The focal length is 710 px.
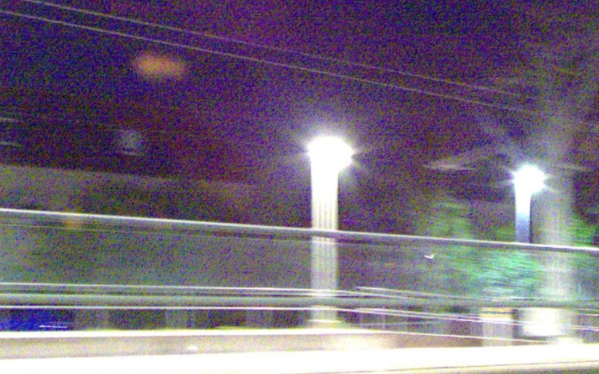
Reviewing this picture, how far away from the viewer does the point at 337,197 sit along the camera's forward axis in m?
40.9

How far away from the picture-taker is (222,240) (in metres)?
21.1

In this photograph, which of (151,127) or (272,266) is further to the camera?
(151,127)

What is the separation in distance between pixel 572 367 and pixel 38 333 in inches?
366

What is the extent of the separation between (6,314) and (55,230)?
566 centimetres

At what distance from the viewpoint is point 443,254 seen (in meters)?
24.9

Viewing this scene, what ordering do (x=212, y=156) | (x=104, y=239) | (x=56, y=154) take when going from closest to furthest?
(x=104, y=239) < (x=56, y=154) < (x=212, y=156)

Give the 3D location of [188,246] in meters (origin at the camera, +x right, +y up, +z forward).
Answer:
(-3.06, -1.61, 20.28)

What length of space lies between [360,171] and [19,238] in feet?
64.6

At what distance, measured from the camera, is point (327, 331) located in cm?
1405

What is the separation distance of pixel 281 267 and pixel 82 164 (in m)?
10.4

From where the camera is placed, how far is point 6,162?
88.0ft

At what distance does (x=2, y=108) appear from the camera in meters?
28.1

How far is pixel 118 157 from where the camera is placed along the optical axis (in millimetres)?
28553

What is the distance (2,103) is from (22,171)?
2.80 m

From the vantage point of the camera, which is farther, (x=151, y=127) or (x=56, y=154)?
(x=151, y=127)

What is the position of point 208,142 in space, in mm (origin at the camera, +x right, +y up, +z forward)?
(-3815, 1744, 31735)

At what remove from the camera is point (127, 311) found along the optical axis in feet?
65.4

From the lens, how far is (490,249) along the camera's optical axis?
30.3 meters

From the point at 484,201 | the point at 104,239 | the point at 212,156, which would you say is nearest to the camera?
the point at 104,239

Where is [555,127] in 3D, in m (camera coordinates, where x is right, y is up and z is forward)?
(4.42, 0.99, 12.16)

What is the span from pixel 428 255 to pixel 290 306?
635 centimetres

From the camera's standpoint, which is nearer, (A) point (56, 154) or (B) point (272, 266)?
(B) point (272, 266)
